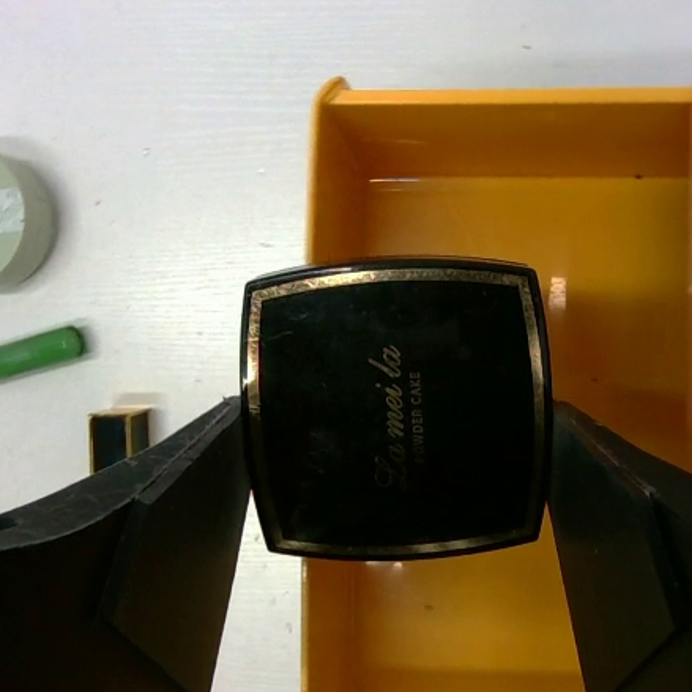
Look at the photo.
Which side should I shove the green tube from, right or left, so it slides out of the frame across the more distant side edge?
left
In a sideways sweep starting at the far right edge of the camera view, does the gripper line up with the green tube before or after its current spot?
after
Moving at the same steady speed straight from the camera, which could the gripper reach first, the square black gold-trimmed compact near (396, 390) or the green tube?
the square black gold-trimmed compact
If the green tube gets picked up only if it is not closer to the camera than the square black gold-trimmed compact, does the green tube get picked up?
yes
